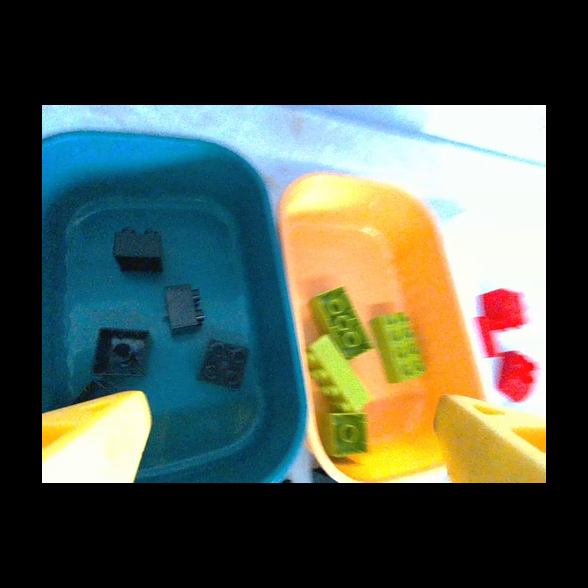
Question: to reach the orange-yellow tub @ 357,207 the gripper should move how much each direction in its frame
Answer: It's 2.6 in to the right, 0.6 in up and 9.8 in forward.

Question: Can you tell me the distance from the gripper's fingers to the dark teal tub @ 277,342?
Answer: Around 5.1 in to the dark teal tub @ 277,342.

